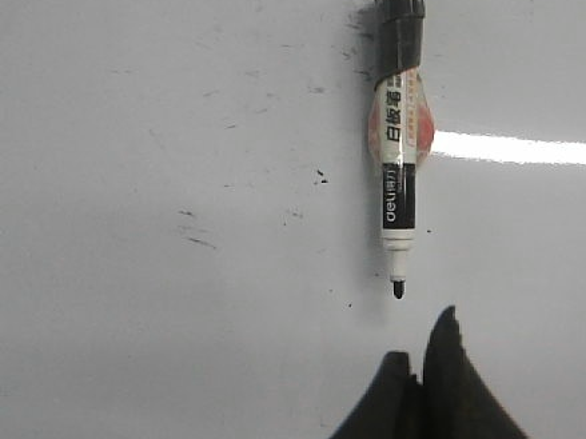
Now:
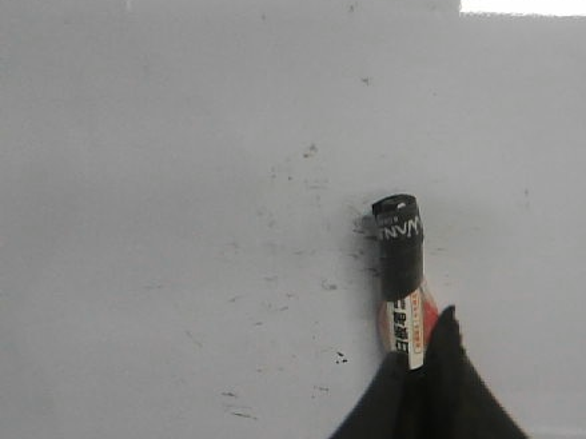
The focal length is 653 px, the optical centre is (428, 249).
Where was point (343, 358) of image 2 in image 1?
[323, 178]
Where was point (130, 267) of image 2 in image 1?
[97, 46]
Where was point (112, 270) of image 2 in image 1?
[77, 47]
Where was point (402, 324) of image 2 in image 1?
[395, 106]
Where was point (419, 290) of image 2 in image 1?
[416, 76]
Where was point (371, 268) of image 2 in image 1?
[363, 72]
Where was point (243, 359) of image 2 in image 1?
[210, 170]
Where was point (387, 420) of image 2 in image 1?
on the gripper
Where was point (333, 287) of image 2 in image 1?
[319, 90]
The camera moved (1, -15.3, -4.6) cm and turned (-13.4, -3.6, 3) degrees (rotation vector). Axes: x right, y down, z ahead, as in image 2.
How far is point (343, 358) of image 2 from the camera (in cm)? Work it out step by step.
In image 1: (323, 178)
Lens distortion: small
Without the rotation = (323, 178) rotated by (13.4, 3.6, -3) degrees = (353, 23)
Shift in y = 23 - 358 = -335 px
Pixels from centre = 23 - 249 = -226 px
Depth = (focal length * move down - pixels from centre * move ahead) / shift = (653 * (-15.3) - (-226) * (-4.6)) / (-335) = (-9990.9 - 1039.6) / (-335) = -11030.5 / (-335) = 32.9 cm
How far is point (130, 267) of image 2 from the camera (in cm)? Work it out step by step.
In image 1: (97, 46)
Lens distortion: small
Without the rotation = (97, 46) rotated by (13.4, 3.6, -3) degrees = (101, -109)
Shift in y = -109 - 267 = -376 px
Pixels from centre = -109 - 249 = -358 px
Depth = (focal length * move down - pixels from centre * move ahead) / shift = (653 * (-15.3) - (-358) * (-4.6)) / (-376) = (-9990.9 - 1646.8) / (-376) = -11637.7 / (-376) = 31.0 cm
